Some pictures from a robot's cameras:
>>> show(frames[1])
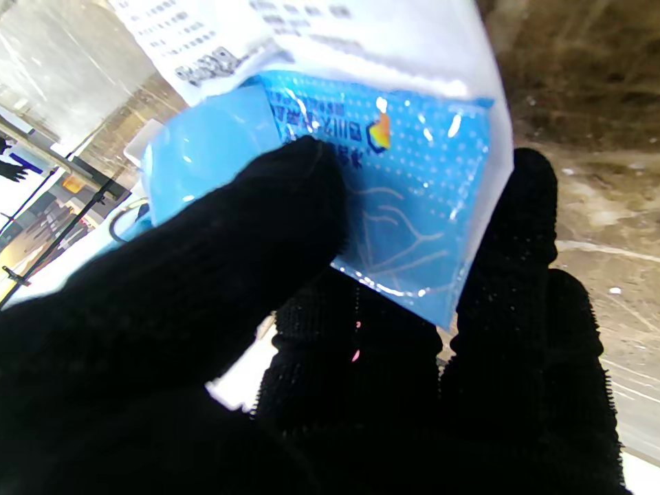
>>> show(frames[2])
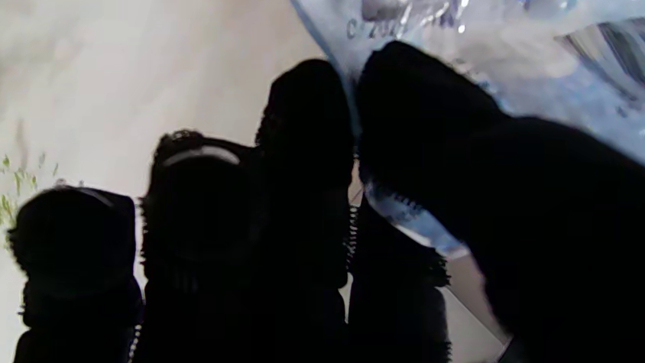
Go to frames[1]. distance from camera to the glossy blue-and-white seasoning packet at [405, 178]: 8.0 centimetres
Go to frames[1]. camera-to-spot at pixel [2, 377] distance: 4.9 centimetres
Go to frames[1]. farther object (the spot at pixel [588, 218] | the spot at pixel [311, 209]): The spot at pixel [588, 218]
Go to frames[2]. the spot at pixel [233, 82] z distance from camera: 63.5 centimetres
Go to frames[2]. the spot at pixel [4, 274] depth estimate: 53.1 centimetres
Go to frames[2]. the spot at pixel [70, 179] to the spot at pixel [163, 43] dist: 23.5 centimetres
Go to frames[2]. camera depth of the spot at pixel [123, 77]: 56.9 centimetres
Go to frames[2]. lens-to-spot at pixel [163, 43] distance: 58.6 centimetres
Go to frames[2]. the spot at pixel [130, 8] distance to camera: 56.1 centimetres
